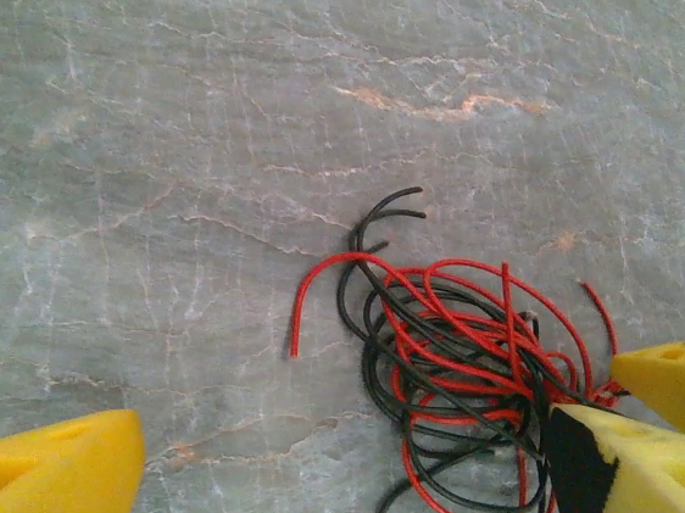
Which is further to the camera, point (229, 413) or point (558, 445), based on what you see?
point (229, 413)

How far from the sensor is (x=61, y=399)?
0.582 feet

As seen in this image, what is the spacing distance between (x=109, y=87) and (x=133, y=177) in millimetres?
44

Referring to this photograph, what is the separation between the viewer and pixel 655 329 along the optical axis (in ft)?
1.14

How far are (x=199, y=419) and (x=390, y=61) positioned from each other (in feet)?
0.75

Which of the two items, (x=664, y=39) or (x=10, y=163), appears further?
(x=664, y=39)

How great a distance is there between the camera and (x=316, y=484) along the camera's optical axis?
21.3cm

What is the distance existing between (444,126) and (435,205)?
5.6 cm

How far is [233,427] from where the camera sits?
203 mm

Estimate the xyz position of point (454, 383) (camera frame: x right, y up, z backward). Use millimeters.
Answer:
(55, -62, -236)

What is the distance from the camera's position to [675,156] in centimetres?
42.1

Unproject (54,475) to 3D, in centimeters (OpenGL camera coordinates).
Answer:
(-4.2, -3.2, -6.8)

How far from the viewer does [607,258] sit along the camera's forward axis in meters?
0.34

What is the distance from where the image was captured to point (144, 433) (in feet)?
0.61

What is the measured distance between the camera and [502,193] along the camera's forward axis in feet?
1.02

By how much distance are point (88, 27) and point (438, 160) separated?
0.644 feet
